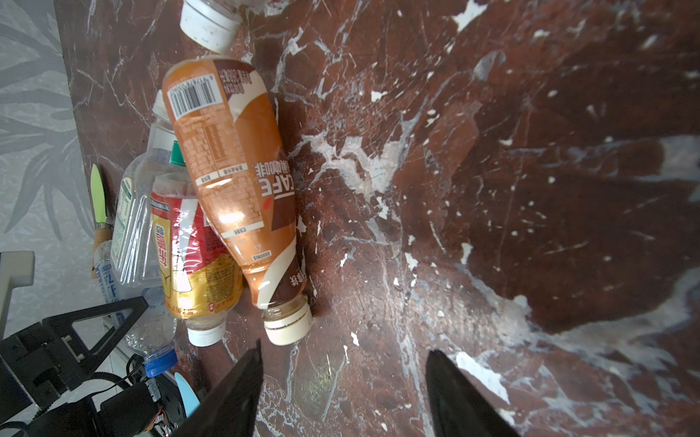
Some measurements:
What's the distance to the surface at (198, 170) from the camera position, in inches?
The surface at (198, 170) sits 5.3in from the camera.
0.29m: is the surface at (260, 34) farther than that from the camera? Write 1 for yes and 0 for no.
0
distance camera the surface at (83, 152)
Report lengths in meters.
Looking through the camera, the surface at (83, 152) is about 0.486m away.
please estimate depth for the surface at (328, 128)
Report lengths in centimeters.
The surface at (328, 128) lies at roughly 15.6cm from the camera.
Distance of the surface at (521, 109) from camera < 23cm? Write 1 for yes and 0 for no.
1
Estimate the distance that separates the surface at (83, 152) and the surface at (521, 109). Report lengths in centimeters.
Measured in 3D, the distance from the surface at (83, 152) to the surface at (521, 109) is 70.3cm.
